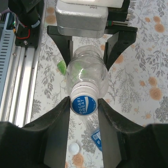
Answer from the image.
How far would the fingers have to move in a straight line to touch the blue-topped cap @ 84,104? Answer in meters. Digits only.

0.011

